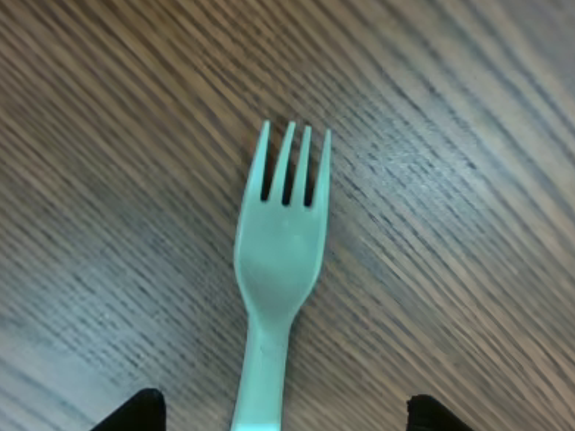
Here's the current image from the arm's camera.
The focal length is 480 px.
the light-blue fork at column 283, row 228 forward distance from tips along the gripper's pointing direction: 5.3 centimetres
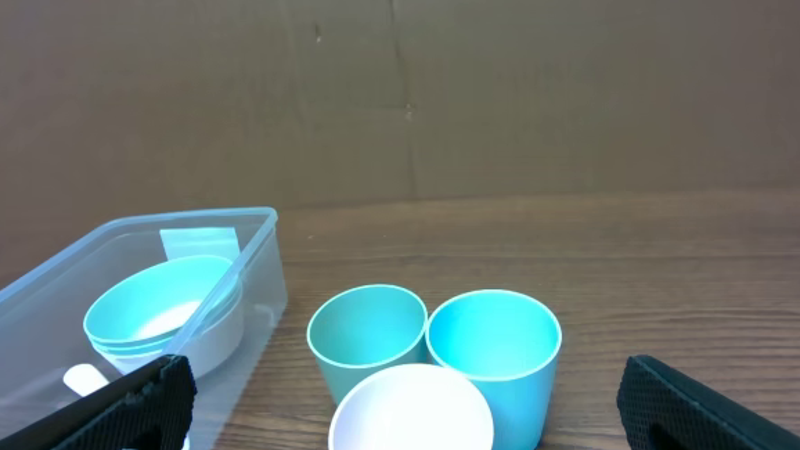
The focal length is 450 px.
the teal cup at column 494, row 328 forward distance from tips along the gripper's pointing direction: 16.6 centimetres
